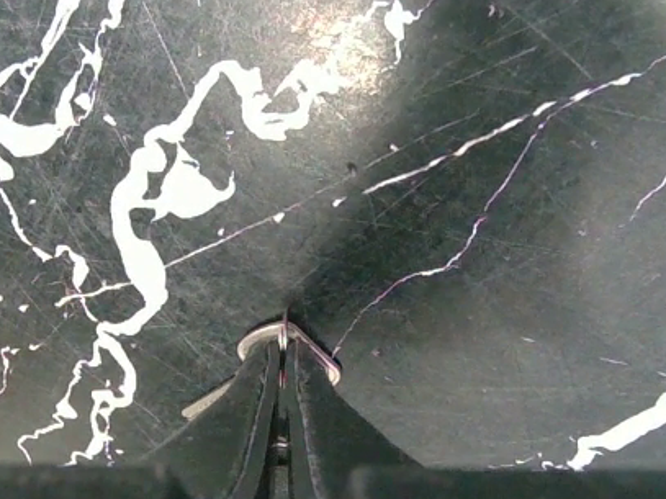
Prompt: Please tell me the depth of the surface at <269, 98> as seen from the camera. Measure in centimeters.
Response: 13.1 centimeters

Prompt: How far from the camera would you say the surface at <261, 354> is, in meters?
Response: 0.131 meters

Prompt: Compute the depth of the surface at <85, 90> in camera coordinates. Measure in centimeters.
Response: 14.0 centimeters

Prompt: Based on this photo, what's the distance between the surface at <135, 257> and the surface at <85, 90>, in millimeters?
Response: 43 millimeters

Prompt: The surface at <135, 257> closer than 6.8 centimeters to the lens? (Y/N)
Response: N

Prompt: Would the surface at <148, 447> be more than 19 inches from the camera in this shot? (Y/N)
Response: N

